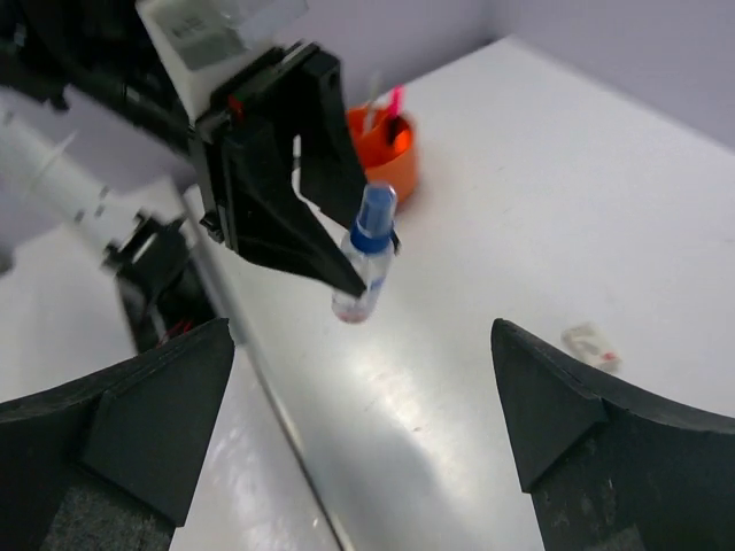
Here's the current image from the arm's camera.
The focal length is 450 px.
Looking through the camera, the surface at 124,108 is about 226 mm away.
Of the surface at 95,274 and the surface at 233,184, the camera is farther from the surface at 95,274.
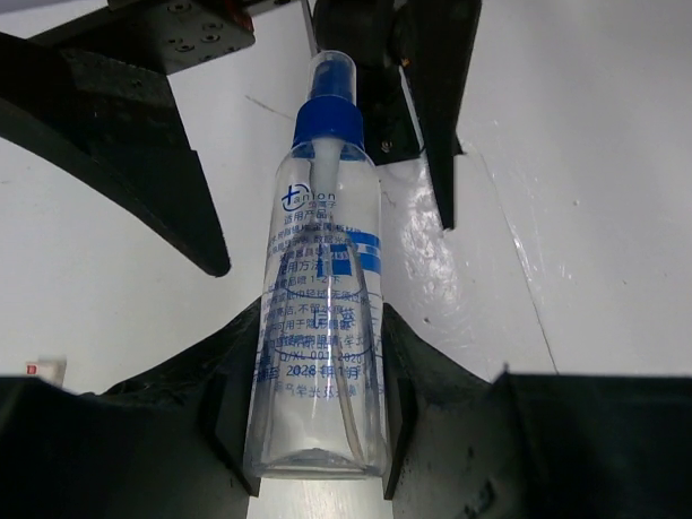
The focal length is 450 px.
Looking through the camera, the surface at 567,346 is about 407 mm away.
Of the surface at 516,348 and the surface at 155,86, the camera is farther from the surface at 516,348.
